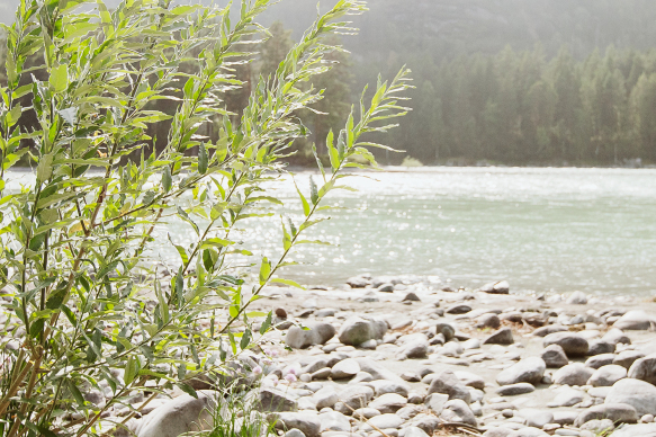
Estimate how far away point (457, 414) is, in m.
4.93
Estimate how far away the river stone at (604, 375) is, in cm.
610.4
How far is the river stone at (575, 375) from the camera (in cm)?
625.4
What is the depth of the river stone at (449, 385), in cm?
581.6
